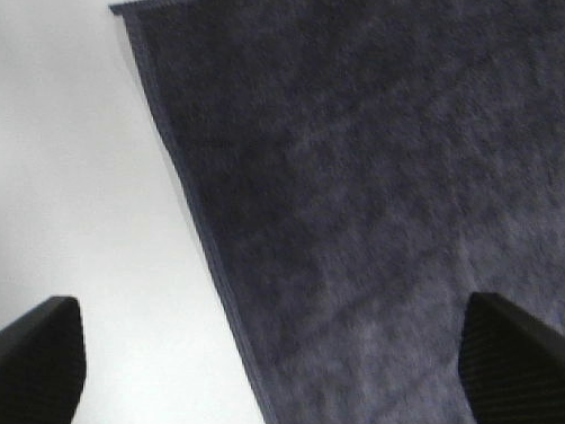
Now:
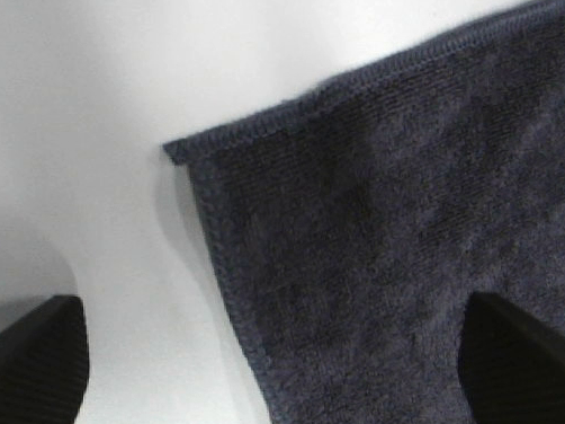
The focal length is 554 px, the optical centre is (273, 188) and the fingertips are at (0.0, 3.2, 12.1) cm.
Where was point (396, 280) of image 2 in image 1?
[268, 114]
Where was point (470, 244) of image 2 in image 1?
[322, 99]
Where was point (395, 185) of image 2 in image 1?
[263, 51]
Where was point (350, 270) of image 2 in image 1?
[234, 101]
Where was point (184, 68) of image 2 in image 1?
out of view
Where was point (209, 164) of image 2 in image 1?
[135, 16]
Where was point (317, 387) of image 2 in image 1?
[214, 174]
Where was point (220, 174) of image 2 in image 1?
[142, 24]
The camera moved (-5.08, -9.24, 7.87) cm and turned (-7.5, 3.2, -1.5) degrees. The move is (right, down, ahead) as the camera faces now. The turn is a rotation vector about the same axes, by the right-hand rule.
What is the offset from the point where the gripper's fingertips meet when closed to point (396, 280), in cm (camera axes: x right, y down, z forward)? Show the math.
Match in image 1: (268, 114)
Lens distortion: small
Corrected for the turn = (268, 114) rotated by (7.5, -3.2, 1.5) degrees = (239, 38)
Shift in y = 38 - 280 = -242 px
Pixels from centre = 38 - 188 = -150 px
Depth = (focal length * move down - pixels from centre * move ahead) / shift = (554 * (-9.24) - (-150) * 7.87) / (-242) = (-5118.96 - (-1180.5)) / (-242) = -3938.46 / (-242) = 16.3 cm
Right of the camera = (x - centre x) * depth / focal length = (396 - 273) * 16.3 / 554 = 3.6 cm
Down from the camera = (y - centre y) * depth / focal length = (280 - 188) * 16.3 / 554 = 2.7 cm
Offset = (right, down, depth) - fingertips = (3.6, 2.7, 16.3) - (0.0, 3.2, 12.1) = (3.6, -0.5, 4.2) cm
Is that point where the fingertips would close? no
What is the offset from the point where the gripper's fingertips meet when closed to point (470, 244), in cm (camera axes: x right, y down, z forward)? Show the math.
Match in image 1: (322, 99)
Lens distortion: small
Corrected for the turn = (322, 99) rotated by (7.5, -3.2, 1.5) degrees = (295, 24)
Shift in y = 24 - 244 = -220 px
Pixels from centre = 24 - 188 = -164 px
Depth = (focal length * move down - pixels from centre * move ahead) / shift = (554 * (-9.24) - (-164) * 7.87) / (-220) = (-5118.96 - (-1290.68)) / (-220) = -3828.28 / (-220) = 17.4 cm
Right of the camera = (x - centre x) * depth / focal length = (470 - 273) * 17.4 / 554 = 6.2 cm
Down from the camera = (y - centre y) * depth / focal length = (244 - 188) * 17.4 / 554 = 1.8 cm
Offset = (right, down, depth) - fingertips = (6.2, 1.8, 17.4) - (0.0, 3.2, 12.1) = (6.2, -1.4, 5.3) cm
Is that point where the fingertips would close? no
